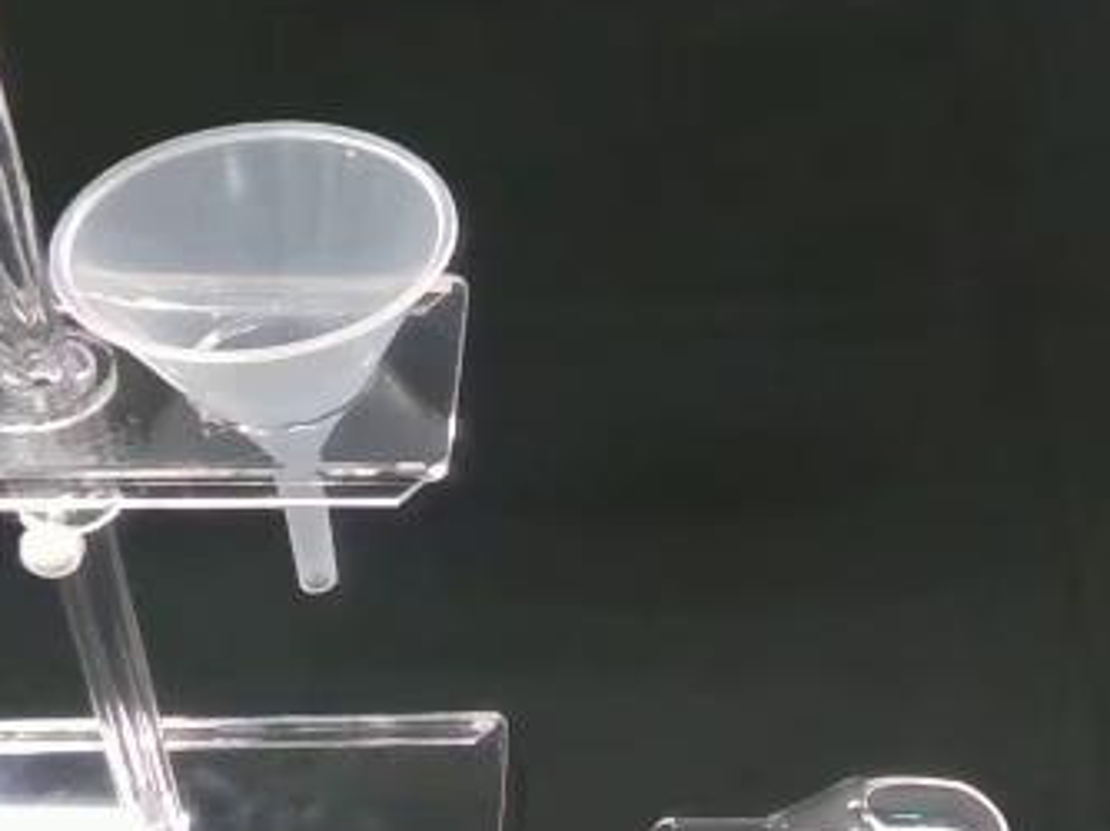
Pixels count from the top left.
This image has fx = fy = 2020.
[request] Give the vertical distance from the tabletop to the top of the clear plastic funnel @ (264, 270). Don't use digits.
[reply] Twenty-two centimetres.
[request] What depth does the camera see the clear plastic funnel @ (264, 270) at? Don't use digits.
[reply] Fifty centimetres.
